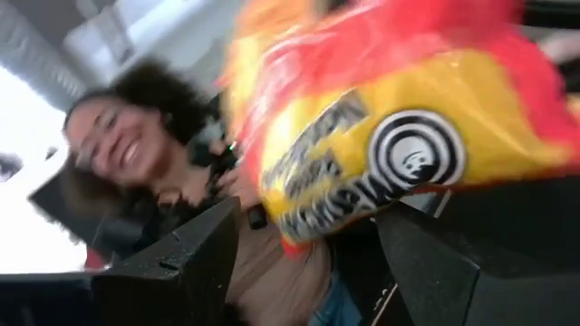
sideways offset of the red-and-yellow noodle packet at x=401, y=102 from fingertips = Right by 1.9cm
